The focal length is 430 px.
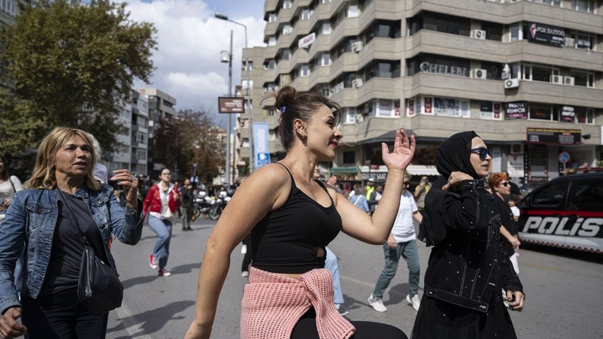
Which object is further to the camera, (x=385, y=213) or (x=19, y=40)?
(x=19, y=40)

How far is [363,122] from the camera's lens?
105 ft

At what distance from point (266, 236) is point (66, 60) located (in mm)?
26434

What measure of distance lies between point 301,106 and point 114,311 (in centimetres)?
489

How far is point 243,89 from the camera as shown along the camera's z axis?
206 ft

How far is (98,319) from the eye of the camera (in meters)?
2.60

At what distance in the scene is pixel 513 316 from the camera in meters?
5.48

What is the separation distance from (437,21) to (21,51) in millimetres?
25849

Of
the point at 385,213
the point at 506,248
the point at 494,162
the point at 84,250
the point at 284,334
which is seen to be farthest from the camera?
the point at 494,162

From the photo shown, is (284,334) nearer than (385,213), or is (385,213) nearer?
(284,334)

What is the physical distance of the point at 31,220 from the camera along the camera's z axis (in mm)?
2510

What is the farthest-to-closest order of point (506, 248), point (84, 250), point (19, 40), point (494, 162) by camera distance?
point (494, 162), point (19, 40), point (506, 248), point (84, 250)

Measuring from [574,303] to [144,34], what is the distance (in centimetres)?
2661

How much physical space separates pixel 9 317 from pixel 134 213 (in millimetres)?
824

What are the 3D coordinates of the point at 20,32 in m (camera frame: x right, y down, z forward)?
(-16.12, -7.88, 24.80)

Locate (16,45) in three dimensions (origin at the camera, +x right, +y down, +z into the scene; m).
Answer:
(-16.05, -7.01, 24.40)

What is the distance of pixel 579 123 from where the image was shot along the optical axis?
3353 cm

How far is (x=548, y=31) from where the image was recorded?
104 ft

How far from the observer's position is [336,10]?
3575 cm

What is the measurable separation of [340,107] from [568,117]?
3699 cm

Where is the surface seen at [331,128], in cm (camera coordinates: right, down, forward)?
(14, -19, 203)

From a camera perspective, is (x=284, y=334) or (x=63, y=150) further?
(x=63, y=150)

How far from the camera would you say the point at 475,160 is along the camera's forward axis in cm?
287
